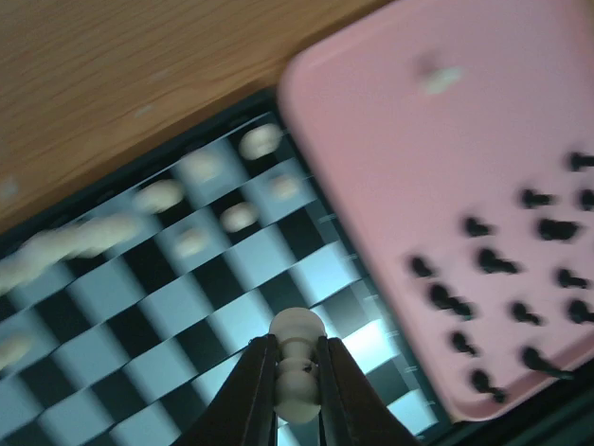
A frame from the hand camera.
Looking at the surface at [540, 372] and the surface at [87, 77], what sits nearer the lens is the surface at [87, 77].
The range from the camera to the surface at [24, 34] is twenty-three centimetres.
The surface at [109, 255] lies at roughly twenty-three centimetres from the camera.
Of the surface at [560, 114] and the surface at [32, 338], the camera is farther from the surface at [560, 114].
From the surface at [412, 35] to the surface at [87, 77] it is twenty-two centimetres.
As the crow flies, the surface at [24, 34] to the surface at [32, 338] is nineteen centimetres.
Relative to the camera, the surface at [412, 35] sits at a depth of twenty-six centimetres.
